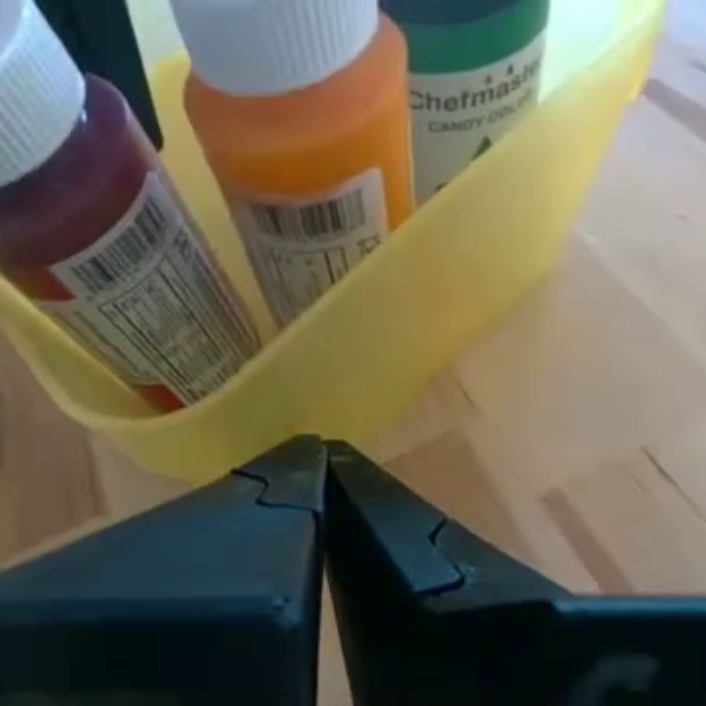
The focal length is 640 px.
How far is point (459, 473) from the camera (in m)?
0.136
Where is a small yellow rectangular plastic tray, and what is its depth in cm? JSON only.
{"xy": [330, 381], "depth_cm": 11.4}
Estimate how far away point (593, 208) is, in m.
0.163
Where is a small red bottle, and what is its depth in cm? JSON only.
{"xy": [22, 136], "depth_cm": 8.7}
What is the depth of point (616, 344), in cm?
14.3
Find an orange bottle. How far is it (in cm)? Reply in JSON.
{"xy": [297, 87], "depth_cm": 9.1}
